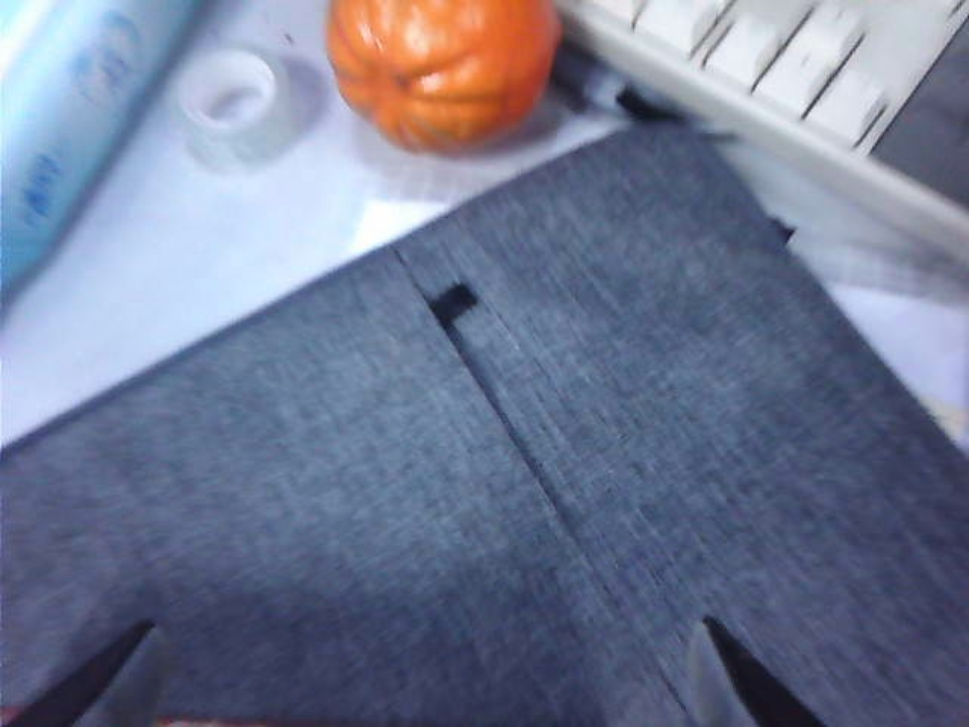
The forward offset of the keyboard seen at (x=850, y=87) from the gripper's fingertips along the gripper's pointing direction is 17.4 cm.
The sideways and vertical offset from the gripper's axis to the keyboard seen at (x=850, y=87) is 11.9 cm to the right and 4.1 cm up.
